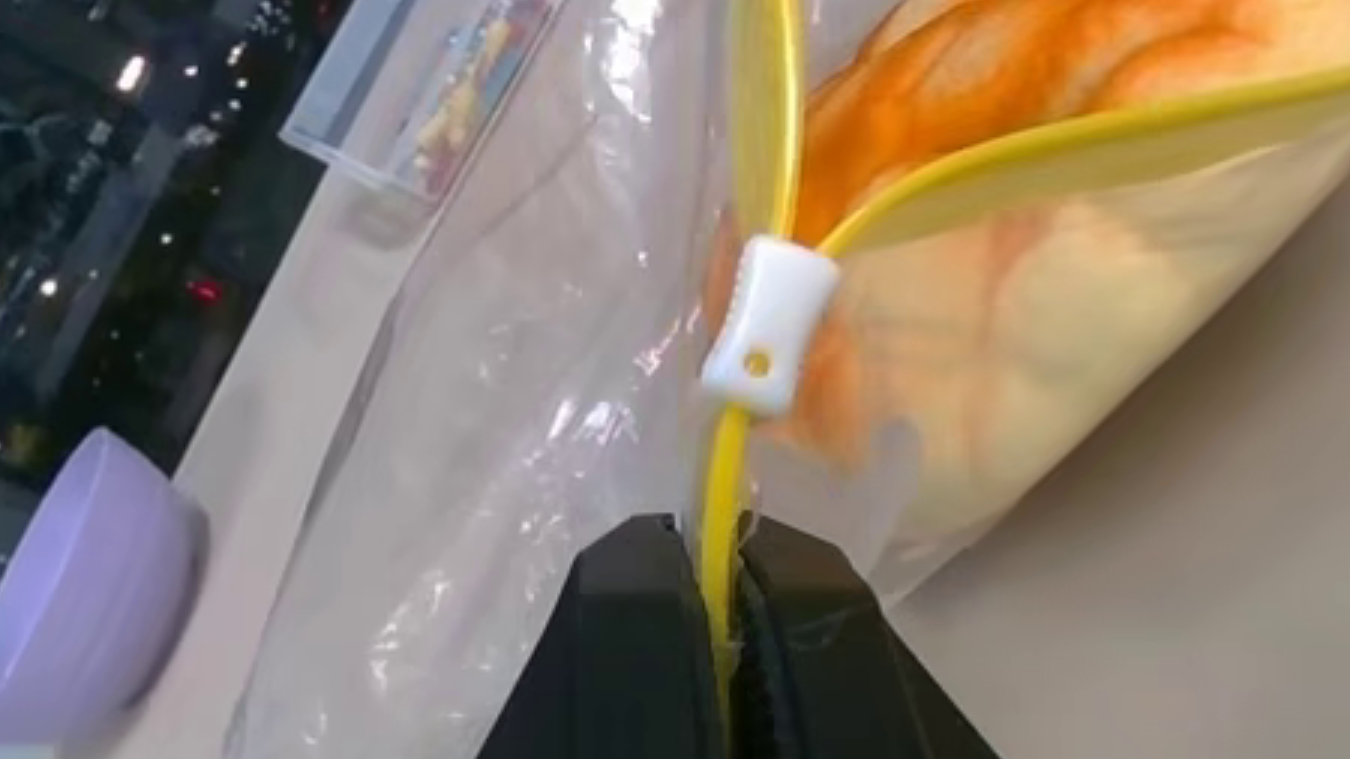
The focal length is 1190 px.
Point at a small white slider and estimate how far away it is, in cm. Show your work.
Position in the image: (754, 322)
Edges: (741, 408), (797, 246)
Apparent size = sqrt((797 - 741)^2 + (408 - 246)^2) = 171 px
Actual size ≈ 1.2 cm
Distance from the camera = focal length * actual size / apparent size = 1190 * 1.2 / 171 = 8.4 cm
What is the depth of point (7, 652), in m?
0.506
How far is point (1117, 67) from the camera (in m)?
0.131
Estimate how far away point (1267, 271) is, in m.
0.141
